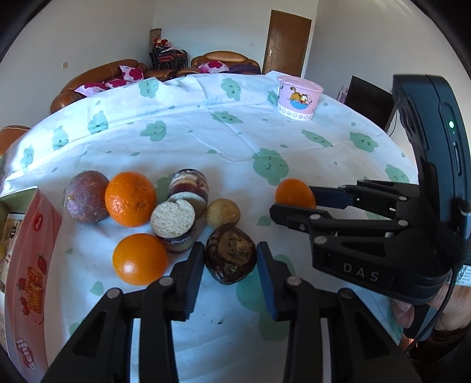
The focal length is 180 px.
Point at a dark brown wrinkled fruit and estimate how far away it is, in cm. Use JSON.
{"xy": [230, 253], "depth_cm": 11.0}
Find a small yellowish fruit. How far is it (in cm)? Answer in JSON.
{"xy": [223, 213], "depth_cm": 13.4}
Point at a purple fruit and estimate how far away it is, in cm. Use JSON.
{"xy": [86, 196], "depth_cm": 11.1}
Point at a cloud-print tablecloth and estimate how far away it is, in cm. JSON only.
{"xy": [206, 141], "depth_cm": 23.8}
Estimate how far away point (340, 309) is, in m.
0.056
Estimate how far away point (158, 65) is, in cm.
268.4
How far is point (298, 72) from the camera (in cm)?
313.4
